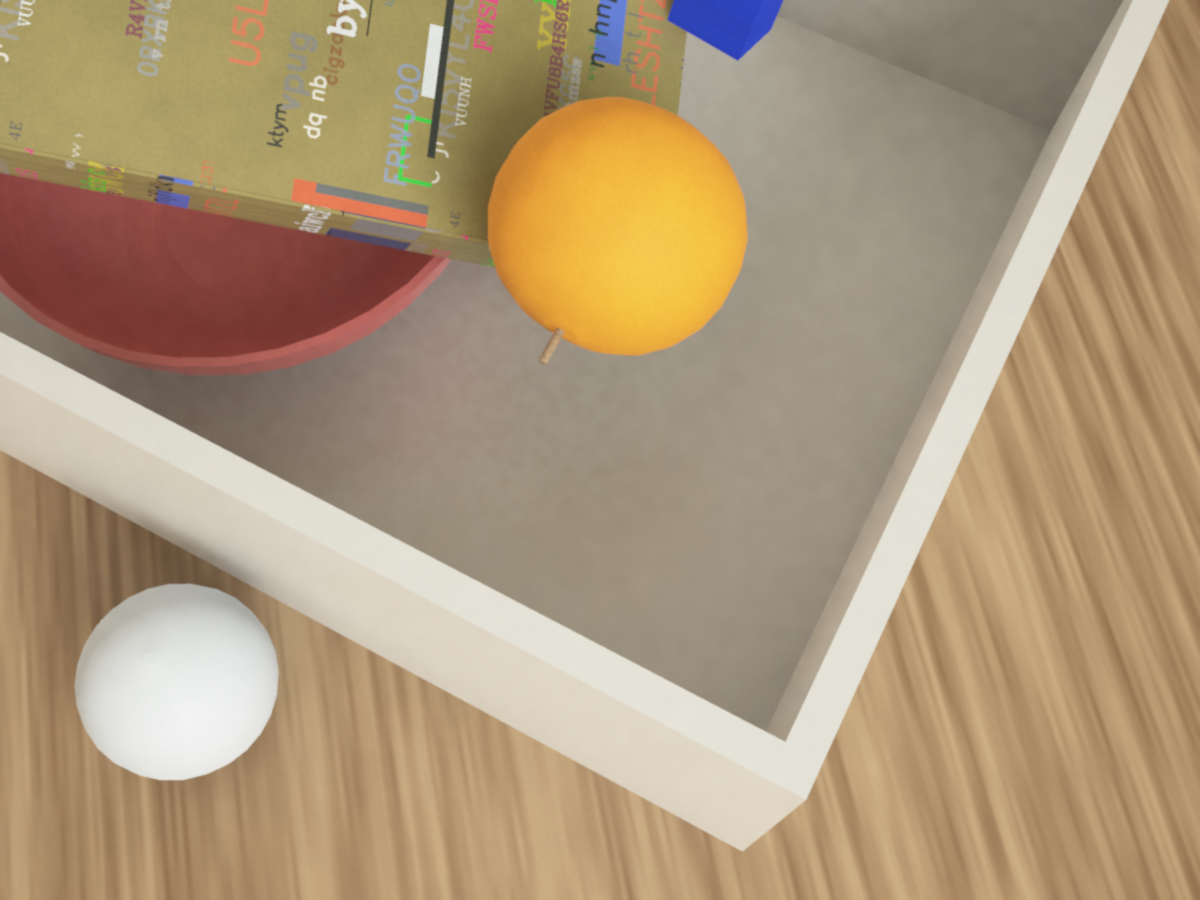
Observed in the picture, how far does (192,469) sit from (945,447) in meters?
0.180

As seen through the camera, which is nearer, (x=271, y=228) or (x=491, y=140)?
(x=491, y=140)

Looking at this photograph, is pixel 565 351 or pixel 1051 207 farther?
pixel 565 351

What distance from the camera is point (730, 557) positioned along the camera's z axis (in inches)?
16.65

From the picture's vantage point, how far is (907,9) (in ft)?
1.550

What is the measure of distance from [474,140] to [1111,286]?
0.243 metres

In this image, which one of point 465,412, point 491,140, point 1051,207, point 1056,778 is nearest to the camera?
point 1051,207

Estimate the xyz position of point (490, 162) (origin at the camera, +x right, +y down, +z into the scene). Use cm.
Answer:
(-3.2, -8.3, 37.3)

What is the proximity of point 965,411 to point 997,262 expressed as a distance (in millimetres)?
103

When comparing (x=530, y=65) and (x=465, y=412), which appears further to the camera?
(x=465, y=412)

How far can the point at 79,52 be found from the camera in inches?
13.20

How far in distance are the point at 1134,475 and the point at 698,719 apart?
227 millimetres

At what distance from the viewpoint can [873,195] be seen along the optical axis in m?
0.477

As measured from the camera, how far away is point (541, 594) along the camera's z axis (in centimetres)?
41.7

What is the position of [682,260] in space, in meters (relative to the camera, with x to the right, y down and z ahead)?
(0.020, -0.047, 0.320)

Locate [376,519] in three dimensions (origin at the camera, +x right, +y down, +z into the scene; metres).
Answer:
(-0.074, 0.023, 0.426)

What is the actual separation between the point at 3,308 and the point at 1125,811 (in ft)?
1.341

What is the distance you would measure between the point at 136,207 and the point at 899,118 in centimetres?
28.4

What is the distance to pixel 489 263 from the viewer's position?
0.397 meters

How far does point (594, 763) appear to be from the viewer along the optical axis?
0.385 metres

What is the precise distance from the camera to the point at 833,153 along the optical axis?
1.587ft

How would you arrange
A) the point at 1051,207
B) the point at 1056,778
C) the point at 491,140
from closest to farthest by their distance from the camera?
the point at 1051,207 → the point at 491,140 → the point at 1056,778

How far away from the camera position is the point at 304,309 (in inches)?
17.70
